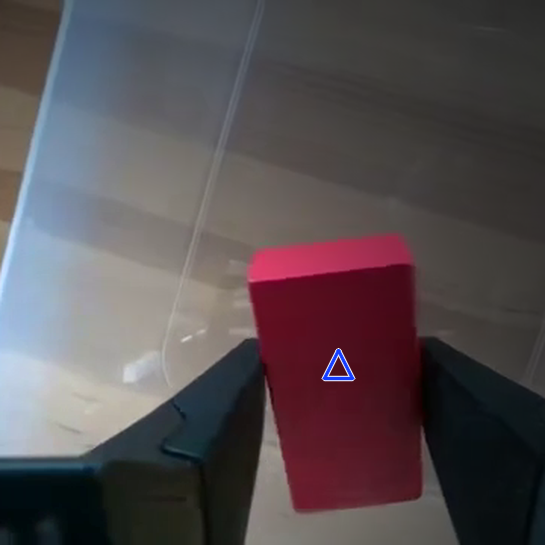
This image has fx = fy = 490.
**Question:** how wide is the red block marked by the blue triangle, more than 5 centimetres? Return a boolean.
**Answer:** false

